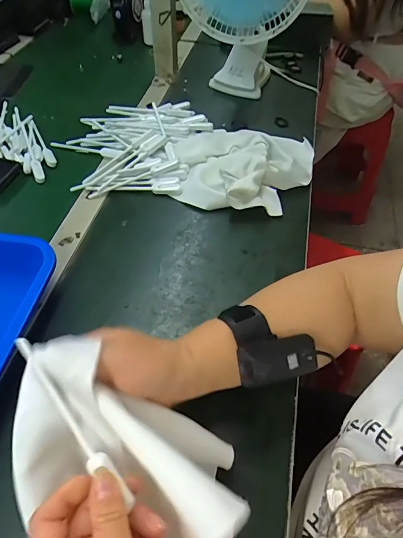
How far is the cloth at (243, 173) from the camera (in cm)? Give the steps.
Edges: (174, 153), (312, 167)
Physical size ~ 21.5 cm
Size in the image = sqrt((312 - 174)**2 + (167 - 153)**2) = 139 px
Focal length ~ 360 px
Distance = focal length * physical size / size in the image = 360 * 21.5 / 139 = 55.7 cm
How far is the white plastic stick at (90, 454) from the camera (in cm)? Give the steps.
Edges: (14, 343), (131, 509)
Physical size ~ 14.5 cm
Size in the image = sqrt((131 - 14)**2 + (509 - 343)**2) = 203 px
Distance = focal length * physical size / size in the image = 360 * 14.5 / 203 = 25.7 cm
